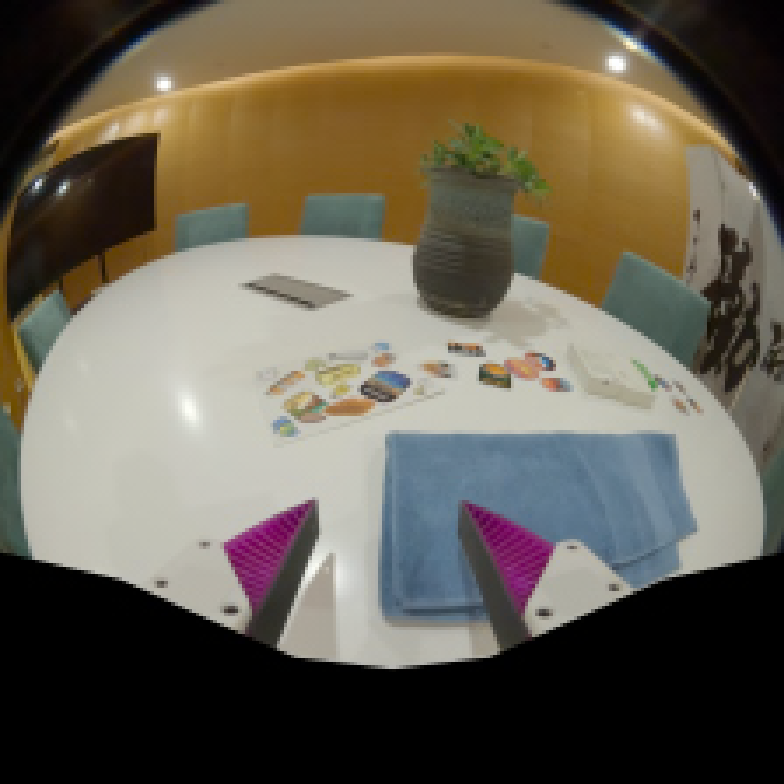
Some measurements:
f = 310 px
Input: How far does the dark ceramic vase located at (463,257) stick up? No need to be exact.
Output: Approx. 27 centimeters
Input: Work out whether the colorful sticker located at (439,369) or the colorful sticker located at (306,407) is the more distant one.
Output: The colorful sticker located at (439,369)
